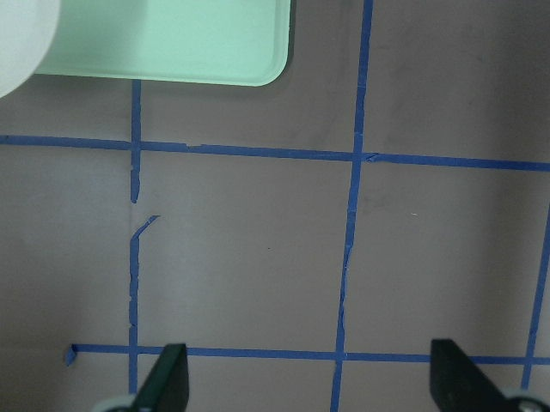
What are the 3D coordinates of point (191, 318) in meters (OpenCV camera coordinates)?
(-0.098, 0.129, 0.461)

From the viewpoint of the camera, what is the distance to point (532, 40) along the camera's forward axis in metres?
0.436

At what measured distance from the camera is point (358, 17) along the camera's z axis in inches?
16.75

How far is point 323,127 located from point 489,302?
0.946 feet

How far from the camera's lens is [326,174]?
44.6 centimetres

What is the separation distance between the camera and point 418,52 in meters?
0.433

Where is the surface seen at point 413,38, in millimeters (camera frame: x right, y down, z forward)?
(149, -184, 431)

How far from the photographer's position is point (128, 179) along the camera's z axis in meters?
0.438

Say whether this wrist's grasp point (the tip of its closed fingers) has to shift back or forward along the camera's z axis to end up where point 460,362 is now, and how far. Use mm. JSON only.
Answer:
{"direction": "back", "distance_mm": 35}

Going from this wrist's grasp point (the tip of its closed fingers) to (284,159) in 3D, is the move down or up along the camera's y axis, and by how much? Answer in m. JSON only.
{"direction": "up", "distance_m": 0.111}

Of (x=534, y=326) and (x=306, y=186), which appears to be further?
(x=534, y=326)

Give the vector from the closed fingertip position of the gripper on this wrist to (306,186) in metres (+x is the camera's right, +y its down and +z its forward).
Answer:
(0.022, -0.081, 0.287)

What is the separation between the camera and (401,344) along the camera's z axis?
0.477 meters

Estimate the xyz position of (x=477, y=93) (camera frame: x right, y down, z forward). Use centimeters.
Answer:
(22.3, -12.7, 44.1)

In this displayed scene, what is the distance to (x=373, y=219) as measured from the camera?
0.455m

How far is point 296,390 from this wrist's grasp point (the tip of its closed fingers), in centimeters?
35.7

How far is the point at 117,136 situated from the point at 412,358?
426mm

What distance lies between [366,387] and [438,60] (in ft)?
1.273

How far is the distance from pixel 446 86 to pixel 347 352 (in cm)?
32.5

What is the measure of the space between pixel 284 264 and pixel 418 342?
0.190 metres

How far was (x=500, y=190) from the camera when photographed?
18.01 inches

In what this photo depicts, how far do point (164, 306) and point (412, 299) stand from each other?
0.290 metres

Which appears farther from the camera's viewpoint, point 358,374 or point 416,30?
point 358,374

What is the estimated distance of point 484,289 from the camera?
47.3 cm
